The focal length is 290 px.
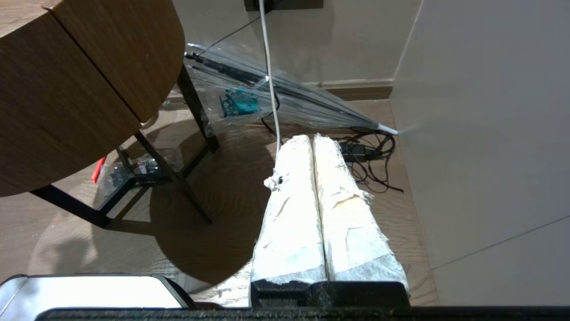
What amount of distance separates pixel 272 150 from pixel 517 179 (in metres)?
0.568

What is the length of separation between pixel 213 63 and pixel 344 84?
1.240 feet

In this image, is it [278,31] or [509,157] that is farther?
[278,31]

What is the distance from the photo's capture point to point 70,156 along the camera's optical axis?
30.2 centimetres

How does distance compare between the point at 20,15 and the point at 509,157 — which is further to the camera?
the point at 509,157

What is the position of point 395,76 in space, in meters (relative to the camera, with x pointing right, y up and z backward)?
(0.313, 0.249, -0.808)

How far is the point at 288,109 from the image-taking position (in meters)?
0.793

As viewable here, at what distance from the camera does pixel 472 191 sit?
1.538 ft

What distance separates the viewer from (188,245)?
70.2 centimetres

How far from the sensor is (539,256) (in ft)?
1.127

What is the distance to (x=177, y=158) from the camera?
0.822m

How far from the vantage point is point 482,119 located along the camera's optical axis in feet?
1.430

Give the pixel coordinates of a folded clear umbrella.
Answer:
(289, 98)

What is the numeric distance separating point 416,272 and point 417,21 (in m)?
0.567

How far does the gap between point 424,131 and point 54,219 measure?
0.960 meters

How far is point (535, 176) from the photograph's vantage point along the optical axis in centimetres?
34.4

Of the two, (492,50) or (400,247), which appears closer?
(492,50)

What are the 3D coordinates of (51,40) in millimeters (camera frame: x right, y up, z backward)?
(-188, 99, -228)
